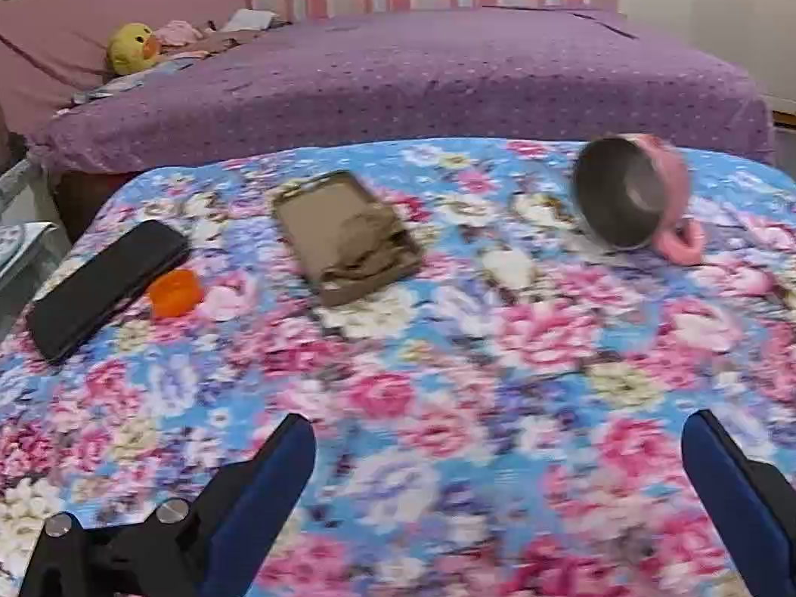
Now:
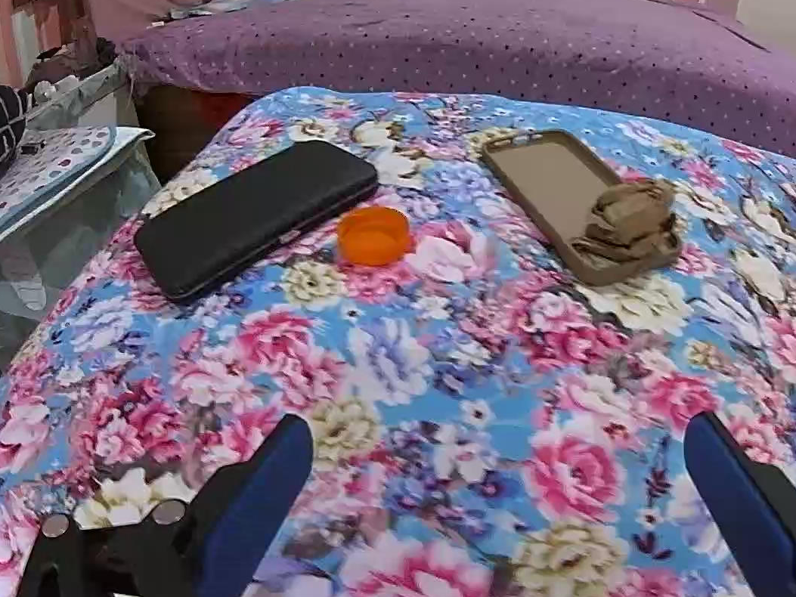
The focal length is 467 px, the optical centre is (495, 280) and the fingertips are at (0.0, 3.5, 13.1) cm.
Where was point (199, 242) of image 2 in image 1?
[65, 316]
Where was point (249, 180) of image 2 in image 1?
[100, 262]
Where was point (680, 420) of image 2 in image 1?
[373, 411]
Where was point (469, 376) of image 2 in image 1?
[220, 391]
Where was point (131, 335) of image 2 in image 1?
[26, 392]
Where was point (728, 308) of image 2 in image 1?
[456, 305]
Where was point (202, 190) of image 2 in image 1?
[72, 274]
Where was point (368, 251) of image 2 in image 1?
[170, 306]
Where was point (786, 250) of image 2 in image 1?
[550, 237]
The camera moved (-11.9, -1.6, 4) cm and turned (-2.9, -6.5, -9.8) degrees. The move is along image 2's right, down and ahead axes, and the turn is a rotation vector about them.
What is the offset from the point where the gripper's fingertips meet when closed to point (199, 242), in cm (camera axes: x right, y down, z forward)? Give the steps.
Same point in image 1: (65, 316)
Lens distortion: too large to triangulate
Estimated depth ≈ 22.2 cm
Right of the camera ≈ -16.5 cm
Down from the camera ≈ -2.1 cm
From the fingertips = (right, down, depth) - fingertips = (-16.5, -2.1, 22.2) - (0.0, 3.5, 13.1) = (-16.5, -5.6, 9.1) cm
Between the fingers? no
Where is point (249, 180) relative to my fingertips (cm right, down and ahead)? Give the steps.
Same point in image 1: (100, 262)
Lens distortion: too large to triangulate
Estimated depth ≈ 26.8 cm
Right of the camera ≈ -16.0 cm
Down from the camera ≈ -6.5 cm
From the fingertips = (right, down, depth) - fingertips = (-16.0, -6.5, 26.8) - (0.0, 3.5, 13.1) = (-16.0, -10.0, 13.7) cm
Between the fingers? no
